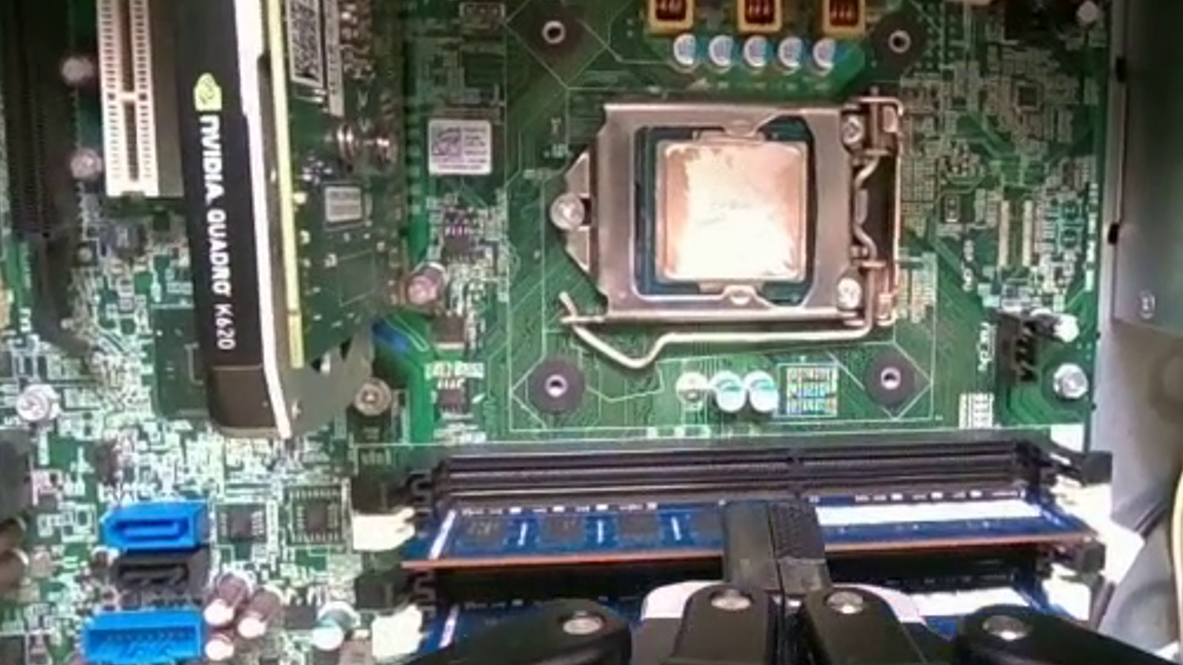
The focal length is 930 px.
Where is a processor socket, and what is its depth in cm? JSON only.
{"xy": [705, 215], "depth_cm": 19.8}
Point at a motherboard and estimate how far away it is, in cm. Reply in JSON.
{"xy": [444, 81], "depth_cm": 19.4}
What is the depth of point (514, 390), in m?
0.202
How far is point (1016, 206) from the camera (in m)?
0.212
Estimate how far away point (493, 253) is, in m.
0.199
